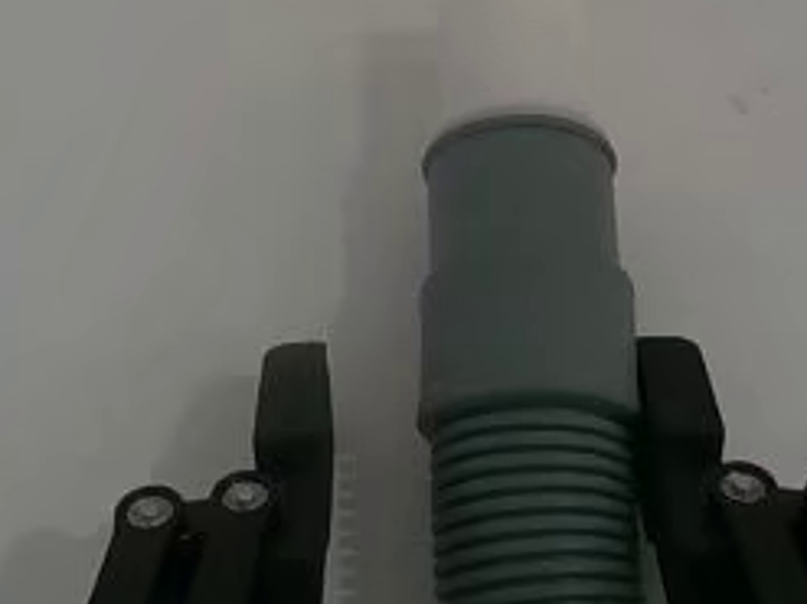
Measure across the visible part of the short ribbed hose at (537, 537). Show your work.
Real size ≈ 2.3 cm
Endpoints: (434, 545), (636, 530)
Apparent size = √((636 - 434)² + (545 - 530)²) = 203 px
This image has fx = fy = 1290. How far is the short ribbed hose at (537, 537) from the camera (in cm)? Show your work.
Distance = focal length × real size / apparent size = 1290 × 2.3 / 203 = 14.6 cm
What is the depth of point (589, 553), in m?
0.15
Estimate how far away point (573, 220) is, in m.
0.16
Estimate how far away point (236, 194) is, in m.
0.19
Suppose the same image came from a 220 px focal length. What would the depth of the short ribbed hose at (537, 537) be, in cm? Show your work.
Distance = focal length × real size / apparent size = 220 × 2.3 / 203 = 2.5 cm
